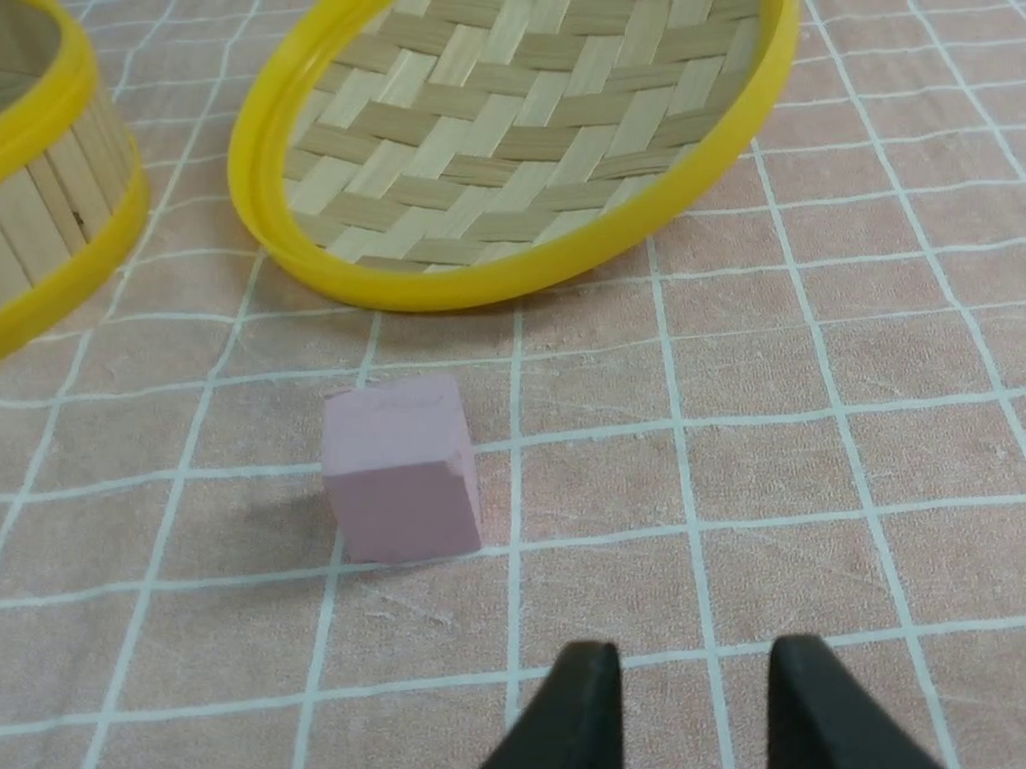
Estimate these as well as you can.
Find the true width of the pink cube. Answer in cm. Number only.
3.6
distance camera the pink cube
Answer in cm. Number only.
26.6
